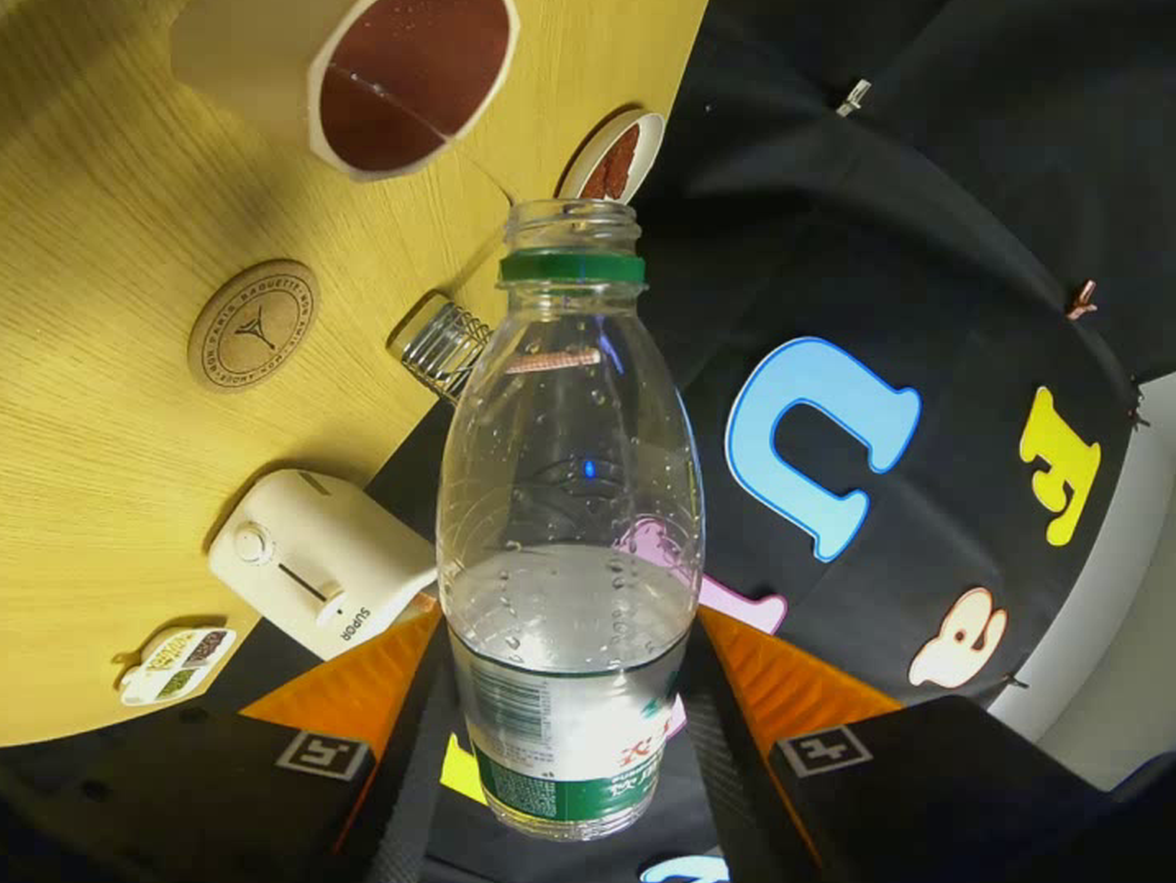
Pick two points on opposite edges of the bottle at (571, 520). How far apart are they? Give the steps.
Actual span ≈ 5.4 cm
Edge pixels: (438, 520), (701, 520)
Apparent span = 701 - 438 = 263 px
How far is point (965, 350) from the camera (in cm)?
78.0
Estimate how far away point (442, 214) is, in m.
0.377
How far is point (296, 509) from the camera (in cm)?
33.5
